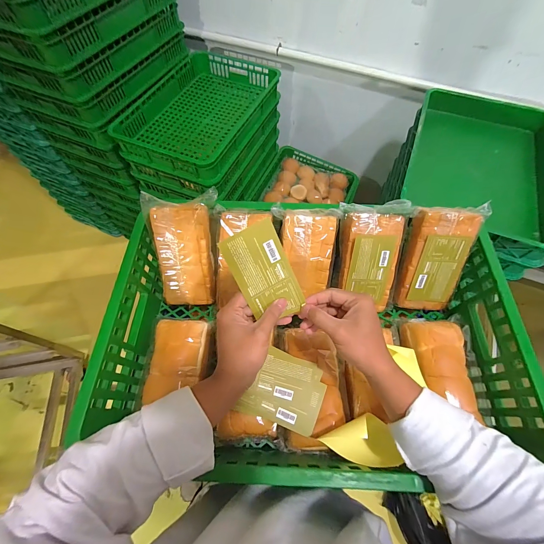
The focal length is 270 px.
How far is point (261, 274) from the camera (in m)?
0.342
